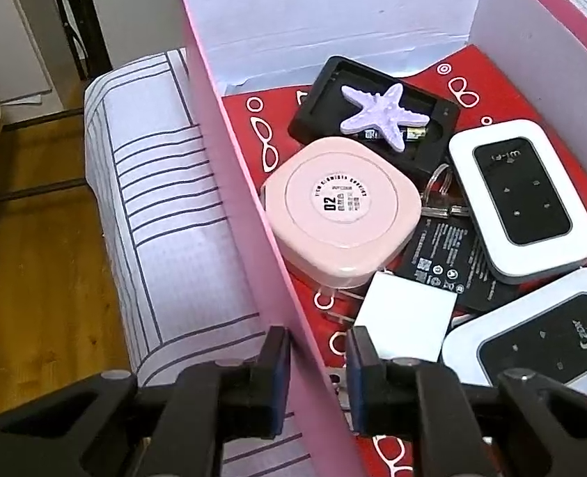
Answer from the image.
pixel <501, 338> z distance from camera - 22.1 cm
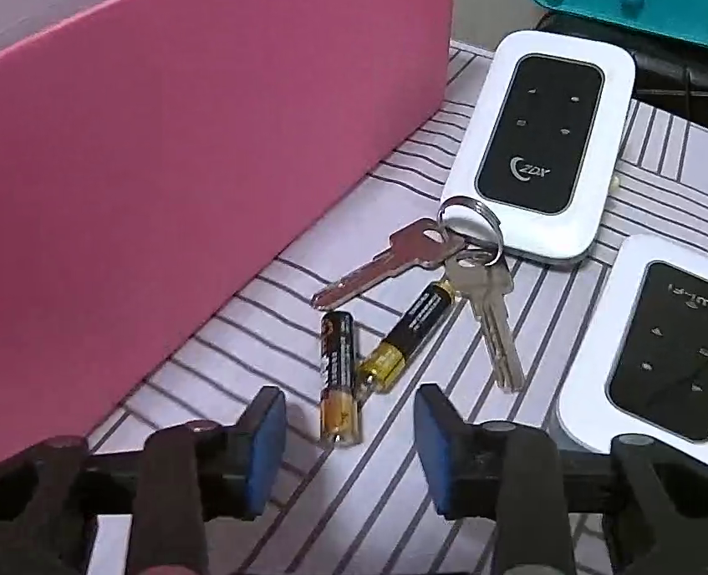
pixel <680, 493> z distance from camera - 7.9 cm
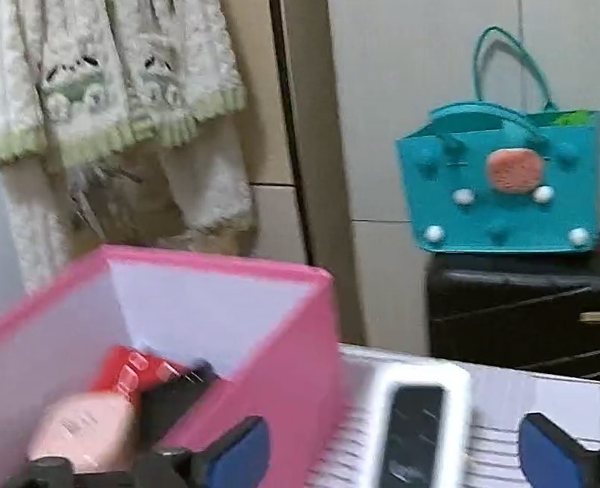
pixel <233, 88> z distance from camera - 115.0 cm
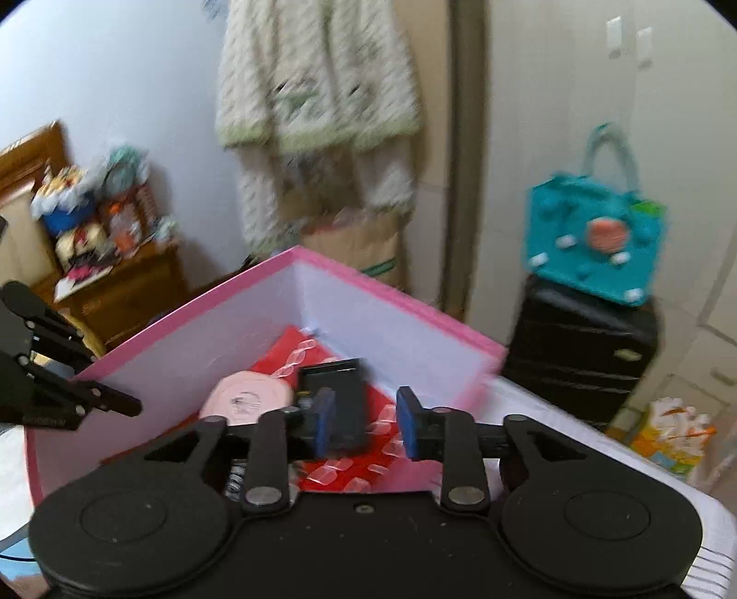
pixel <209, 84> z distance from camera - 102.8 cm
